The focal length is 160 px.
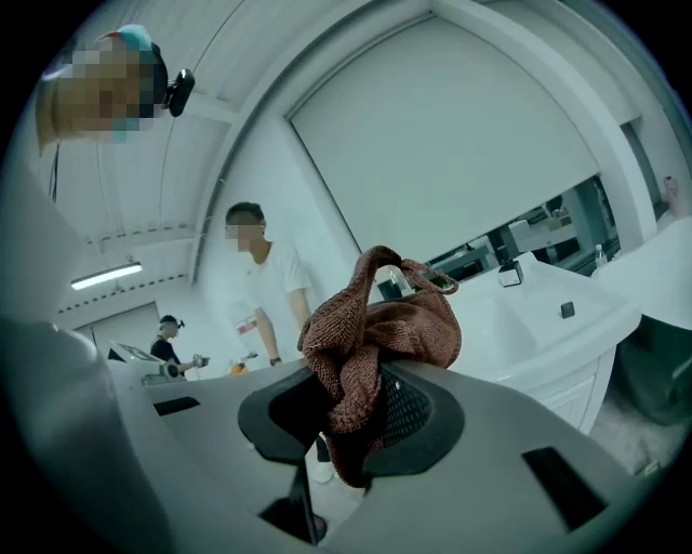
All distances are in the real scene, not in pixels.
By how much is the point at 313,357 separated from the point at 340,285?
82.1cm

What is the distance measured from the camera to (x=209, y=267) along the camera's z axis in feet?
6.870

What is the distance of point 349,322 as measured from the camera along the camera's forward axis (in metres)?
0.087

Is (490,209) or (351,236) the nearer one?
(490,209)

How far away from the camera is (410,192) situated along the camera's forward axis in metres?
0.773

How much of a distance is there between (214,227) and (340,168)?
1.852 meters

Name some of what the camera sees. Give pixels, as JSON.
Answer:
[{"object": "cloth", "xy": [378, 337]}]

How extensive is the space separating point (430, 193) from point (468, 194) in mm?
186

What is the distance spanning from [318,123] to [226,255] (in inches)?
65.72

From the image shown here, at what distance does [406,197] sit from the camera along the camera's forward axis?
791mm

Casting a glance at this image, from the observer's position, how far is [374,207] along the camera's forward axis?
35.12 inches

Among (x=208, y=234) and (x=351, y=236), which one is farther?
(x=208, y=234)

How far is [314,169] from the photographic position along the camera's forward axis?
3.424 ft

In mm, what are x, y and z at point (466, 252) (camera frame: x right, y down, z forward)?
(946, -175, 1146)

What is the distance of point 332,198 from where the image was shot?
1.029 metres

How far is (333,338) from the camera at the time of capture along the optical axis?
8.2 cm

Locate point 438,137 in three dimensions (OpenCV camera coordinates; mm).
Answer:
(459, -702, 631)

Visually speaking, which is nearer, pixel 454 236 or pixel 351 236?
pixel 454 236
